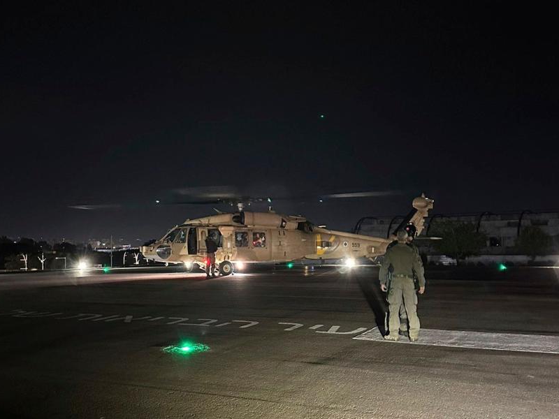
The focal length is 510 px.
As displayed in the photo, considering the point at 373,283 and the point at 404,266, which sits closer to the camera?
the point at 404,266

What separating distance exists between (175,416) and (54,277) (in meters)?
27.5

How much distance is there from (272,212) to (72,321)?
1993cm

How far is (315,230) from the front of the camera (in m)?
32.9

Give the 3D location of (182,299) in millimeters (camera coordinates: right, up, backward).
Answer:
(-3183, -2980, -16787)

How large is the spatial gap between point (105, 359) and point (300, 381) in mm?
3324

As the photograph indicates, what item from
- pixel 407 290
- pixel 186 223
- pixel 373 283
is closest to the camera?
pixel 407 290

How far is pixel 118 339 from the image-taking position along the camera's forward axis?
32.2 ft

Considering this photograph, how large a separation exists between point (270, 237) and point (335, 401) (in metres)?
25.3

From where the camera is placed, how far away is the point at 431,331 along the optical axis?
10.6m

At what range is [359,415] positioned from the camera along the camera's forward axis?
541cm

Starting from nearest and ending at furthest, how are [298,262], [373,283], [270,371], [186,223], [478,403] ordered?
[478,403] < [270,371] < [373,283] < [186,223] < [298,262]

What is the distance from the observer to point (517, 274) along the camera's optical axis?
31.4 meters

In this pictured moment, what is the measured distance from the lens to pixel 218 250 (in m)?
29.9

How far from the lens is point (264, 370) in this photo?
24.1 feet

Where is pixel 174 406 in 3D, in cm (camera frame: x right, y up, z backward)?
(-119, -223, -575)

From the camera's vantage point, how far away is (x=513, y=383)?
659 cm

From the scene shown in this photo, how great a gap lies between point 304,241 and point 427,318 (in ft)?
65.6

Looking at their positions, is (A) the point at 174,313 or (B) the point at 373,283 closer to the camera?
(A) the point at 174,313

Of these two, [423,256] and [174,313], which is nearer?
[174,313]

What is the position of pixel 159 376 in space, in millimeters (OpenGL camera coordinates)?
(-1669, -2322, -7097)

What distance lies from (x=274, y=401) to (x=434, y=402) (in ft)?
5.93

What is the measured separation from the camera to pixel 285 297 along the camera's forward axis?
56.8ft
